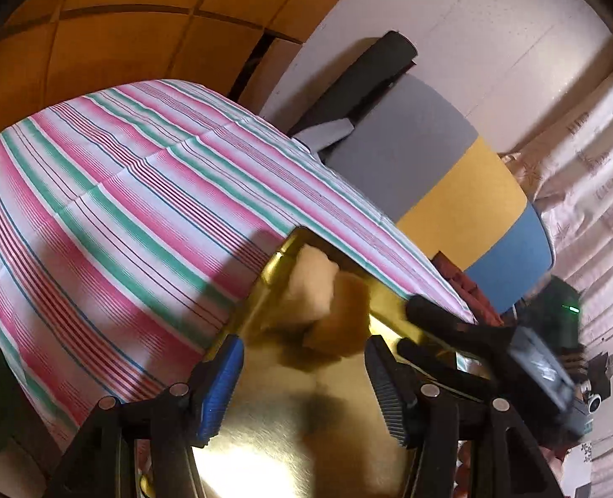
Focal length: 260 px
[request] Depth of the gold metal container at column 292, row 435 from the viewer? Round it.
[reply] Approximately 17 centimetres.
[request] Depth of the striped tablecloth at column 112, row 213 from the viewer? Round it.
[reply] Approximately 20 centimetres.
[request] Depth of pixel column 427, row 127 from the viewer? Round it.
[reply] Approximately 82 centimetres.
[request] Depth of pixel column 414, row 250 from the viewer? Round it.
[reply] Approximately 49 centimetres.
[request] Depth of pixel column 454, row 268 from the viewer? Round it.
[reply] Approximately 63 centimetres.
[request] Depth of pixel column 195, row 289 from the viewer? Round it.
[reply] Approximately 21 centimetres.
